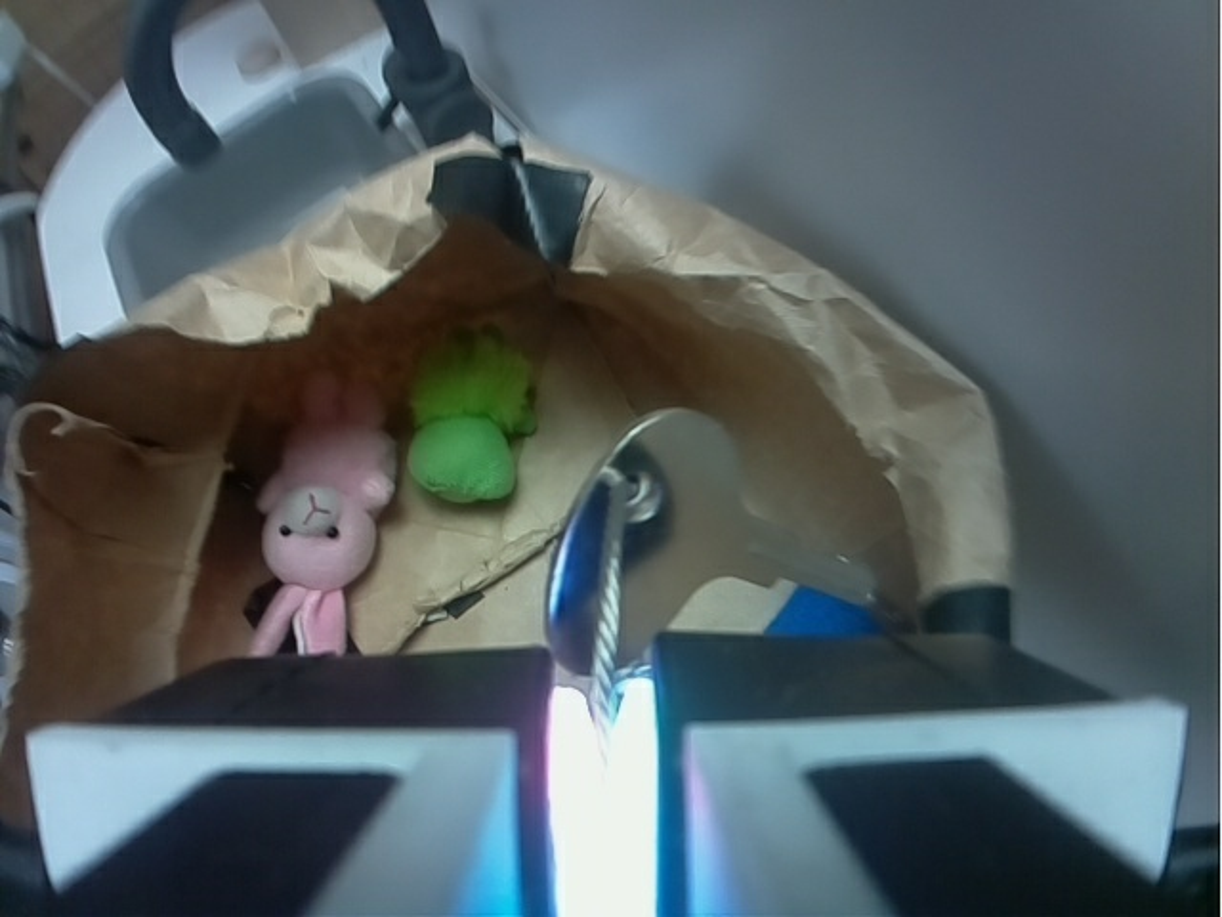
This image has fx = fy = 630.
**Question:** where is the green plush toy located at (472, 392) relative to the pink plush rabbit located at (333, 482) in camera left/right, up/down, forward/back terms?
A. right: 4.8cm, then up: 3.1cm, then forward: 0.4cm B. right: 4.8cm, then down: 3.1cm, then forward: 0.4cm C. left: 4.8cm, then up: 3.1cm, then forward: 0.4cm D. left: 4.8cm, then down: 3.1cm, then forward: 0.4cm
**Answer:** A

**Question:** Considering only width, is the green plush toy too wide to pass between fingers opened to 10cm?
A. Yes B. No
**Answer:** B

